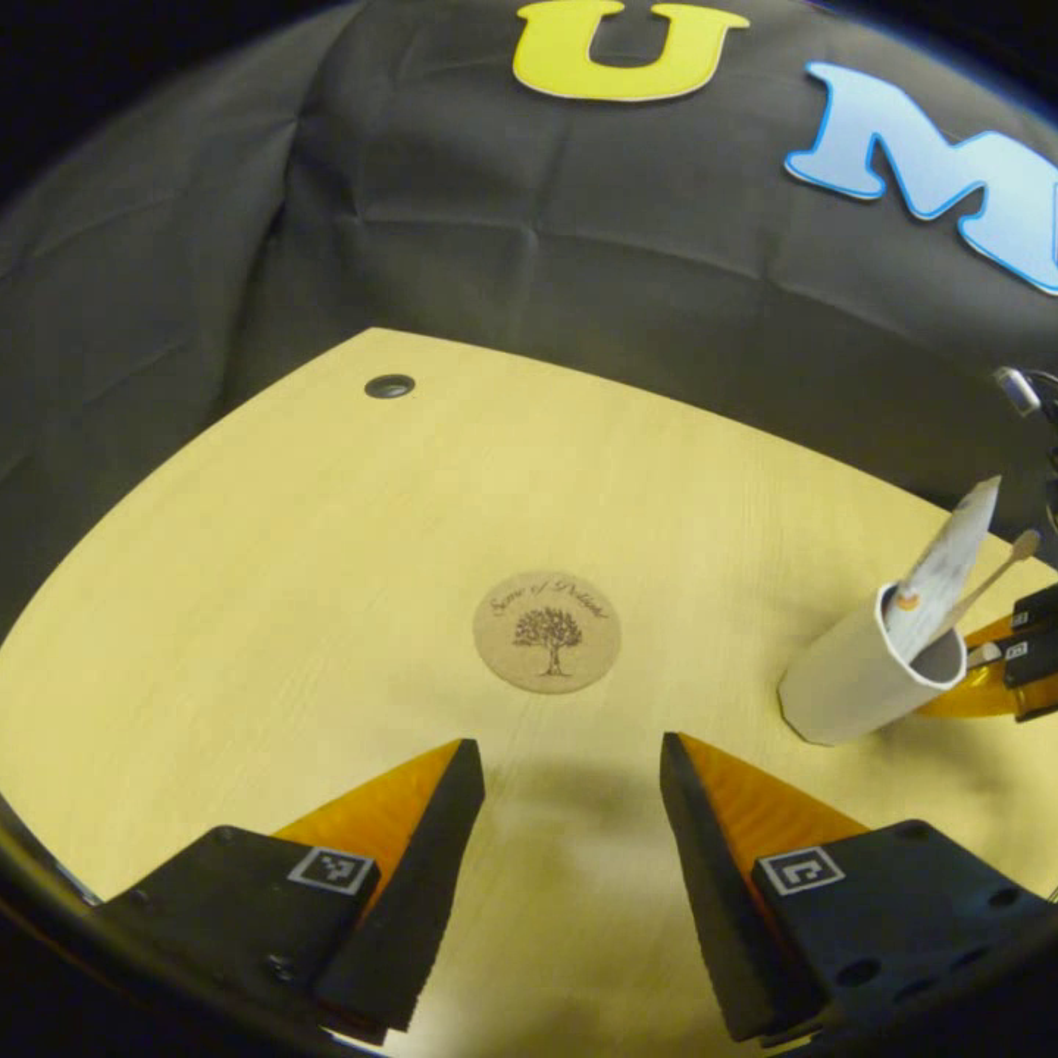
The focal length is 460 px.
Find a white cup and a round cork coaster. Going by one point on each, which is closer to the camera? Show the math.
White cup: at (853, 688), depth ≈ 22.7 cm
Round cork coaster: at (547, 622), depth ≈ 31.1 cm
Compare the depths: 22.7 < 31.1
Answer: white cup
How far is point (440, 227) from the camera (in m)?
0.533
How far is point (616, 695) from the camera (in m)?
0.284
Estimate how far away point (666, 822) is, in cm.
22.6
